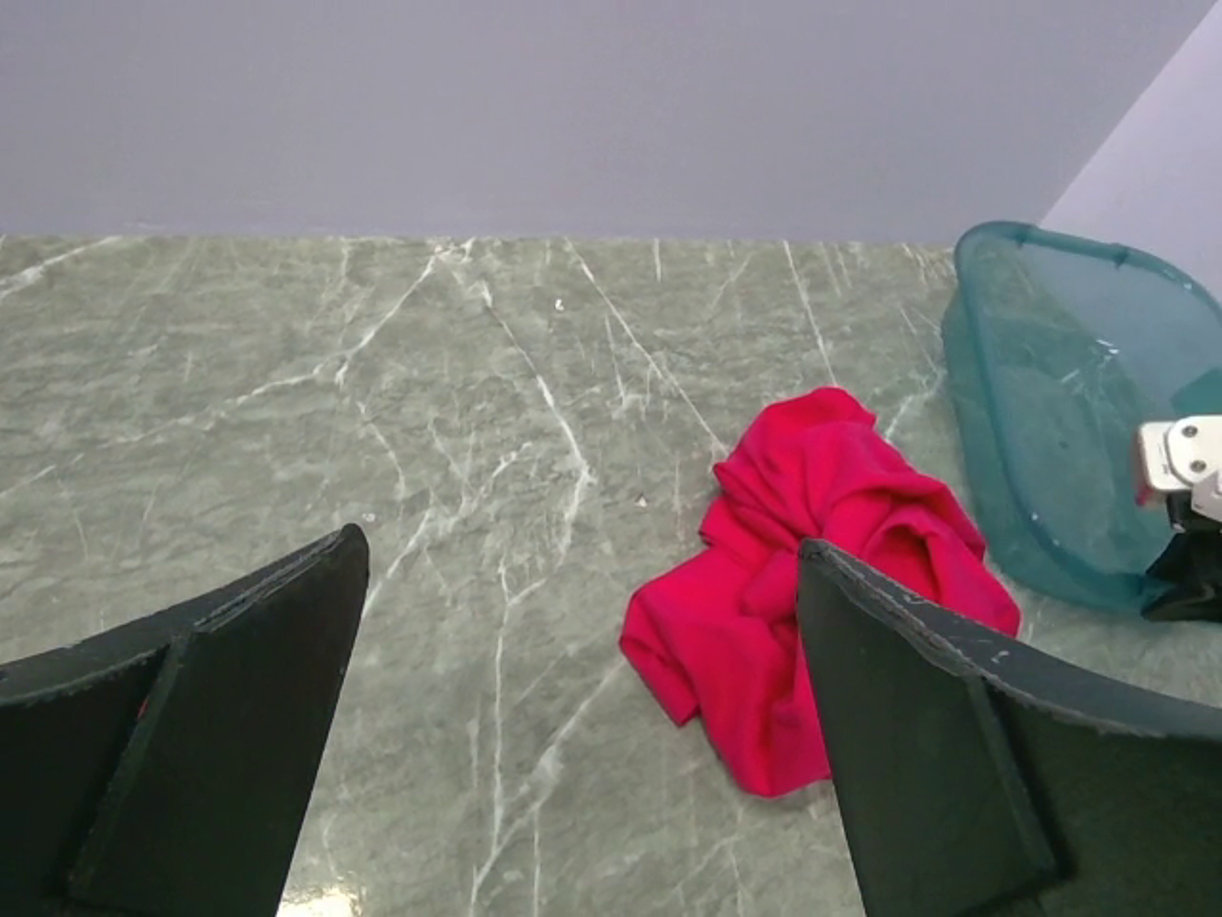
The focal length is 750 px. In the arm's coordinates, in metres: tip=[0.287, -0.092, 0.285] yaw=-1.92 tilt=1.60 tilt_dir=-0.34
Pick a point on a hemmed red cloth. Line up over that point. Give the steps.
Hemmed red cloth: pixel (711, 640)
Where the gripper would land: (452, 871)
Error right in the image ≈ 0.121 m
Error up in the image ≈ 0.113 m
Image right, in the arm's axes = (cos(yaw), sin(yaw)) = (cos(-1.92), sin(-1.92)) = (-0.342, -0.940)
Image up, in the arm's axes = (-sin(yaw), cos(yaw)) = (0.940, -0.342)
Move = error right × image right + error up × image up = 0.121 × (-0.342, -0.940) + 0.113 × (0.940, -0.342) = (0.065, -0.152) m
Goal = tip + move = (0.287, -0.092) + (0.065, -0.152) = (0.352, -0.244) m
Length of the move = √(0.065² + (-0.152)²) = 0.165 m
Lined up before the move (within 0.02 m)? 0.165 ≥ 0.02, so no
